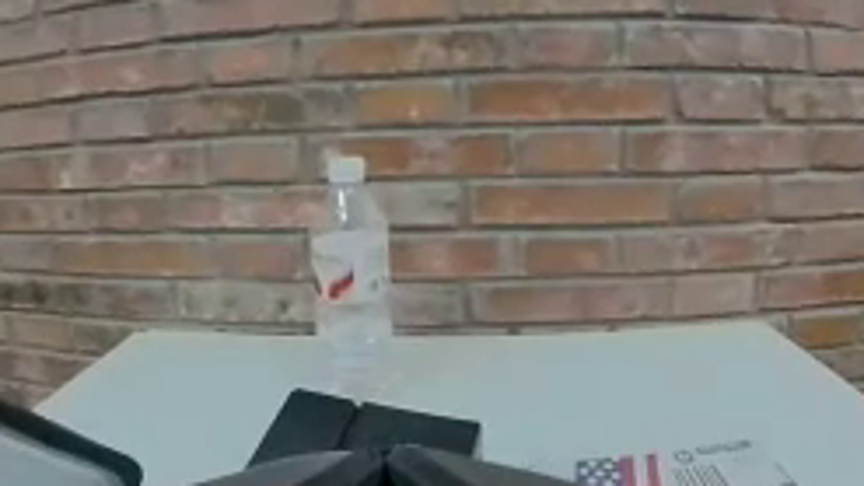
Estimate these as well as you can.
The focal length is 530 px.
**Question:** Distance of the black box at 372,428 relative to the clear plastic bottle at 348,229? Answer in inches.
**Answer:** 8.0

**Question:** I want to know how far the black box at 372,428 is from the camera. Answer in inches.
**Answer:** 11.0

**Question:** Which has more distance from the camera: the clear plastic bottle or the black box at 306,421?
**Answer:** clear plastic bottle

